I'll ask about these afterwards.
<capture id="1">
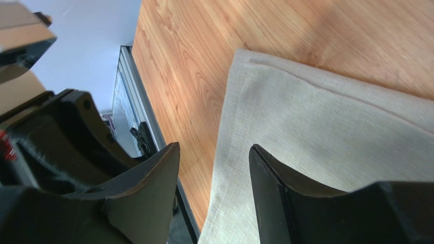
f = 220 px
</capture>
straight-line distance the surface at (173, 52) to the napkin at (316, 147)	9.6 inches
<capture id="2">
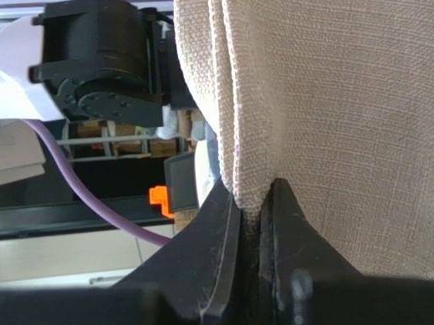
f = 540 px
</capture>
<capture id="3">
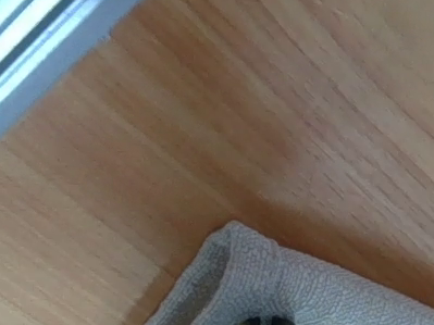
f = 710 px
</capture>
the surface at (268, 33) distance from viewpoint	4.7 inches
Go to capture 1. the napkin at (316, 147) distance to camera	6.3 inches
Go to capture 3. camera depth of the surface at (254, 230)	5.5 inches
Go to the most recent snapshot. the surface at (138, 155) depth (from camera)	5.1 inches
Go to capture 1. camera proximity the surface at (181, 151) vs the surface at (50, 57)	the surface at (181, 151)
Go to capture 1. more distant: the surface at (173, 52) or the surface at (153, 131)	the surface at (153, 131)
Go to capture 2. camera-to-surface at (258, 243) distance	4.2 inches
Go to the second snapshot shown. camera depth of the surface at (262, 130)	5.3 inches
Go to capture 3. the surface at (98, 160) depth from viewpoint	5.1 inches
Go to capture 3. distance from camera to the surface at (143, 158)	5.1 inches
